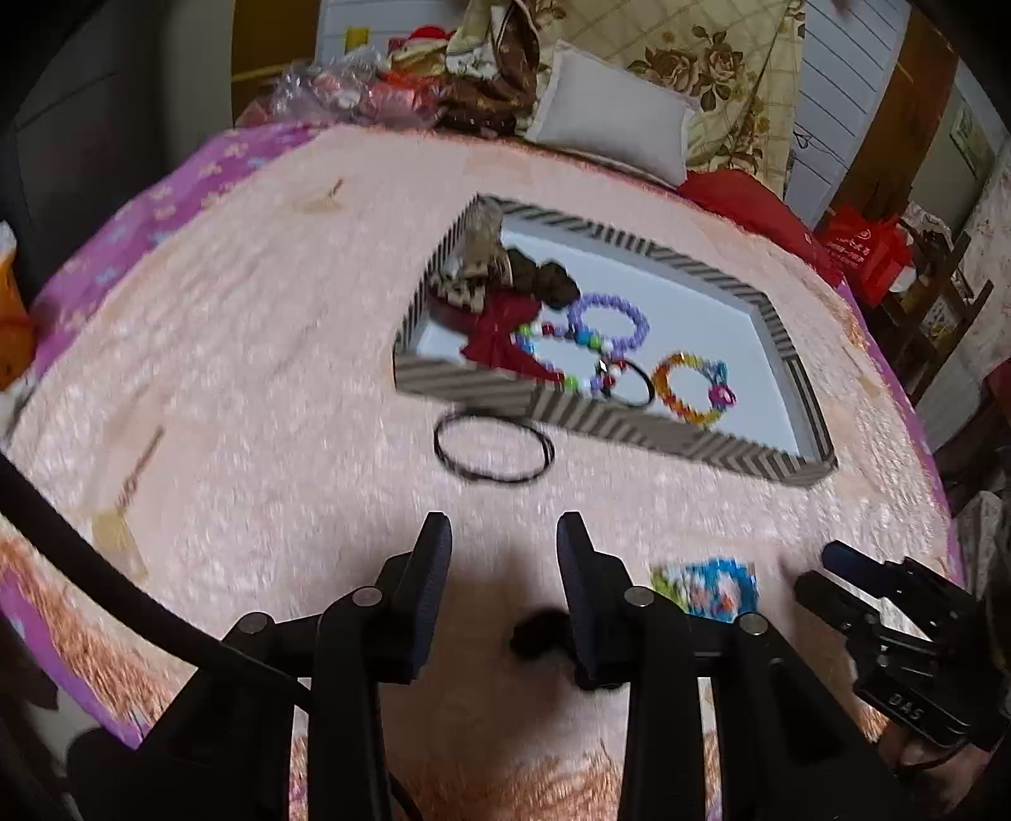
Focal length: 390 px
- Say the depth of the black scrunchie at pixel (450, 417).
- 21.9 cm.
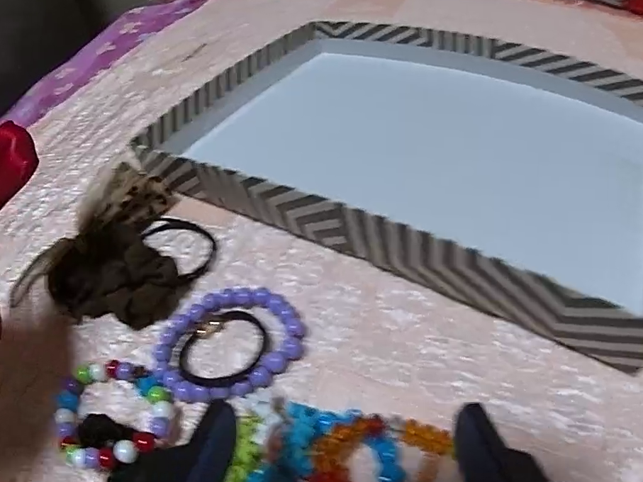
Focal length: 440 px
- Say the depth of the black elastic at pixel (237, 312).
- 20.4 cm.
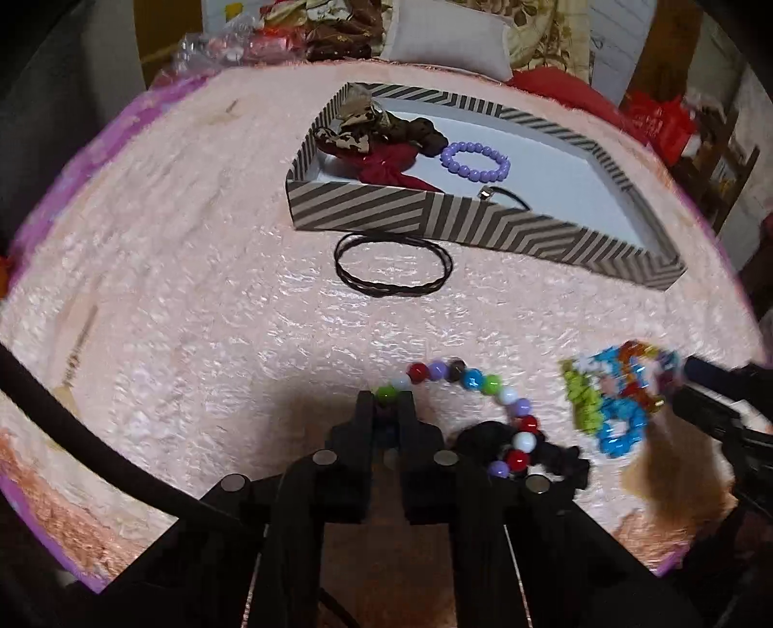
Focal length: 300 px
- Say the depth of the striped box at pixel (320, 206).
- 15.7 cm.
